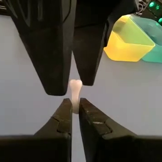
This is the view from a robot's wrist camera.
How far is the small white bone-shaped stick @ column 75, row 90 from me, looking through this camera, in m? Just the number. 0.111
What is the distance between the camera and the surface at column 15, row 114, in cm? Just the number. 24.4
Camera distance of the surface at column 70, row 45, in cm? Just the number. 8.3
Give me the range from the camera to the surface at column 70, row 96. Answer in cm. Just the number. 31.1
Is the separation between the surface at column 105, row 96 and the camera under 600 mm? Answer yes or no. yes
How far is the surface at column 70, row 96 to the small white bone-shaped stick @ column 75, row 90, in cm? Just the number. 20.2
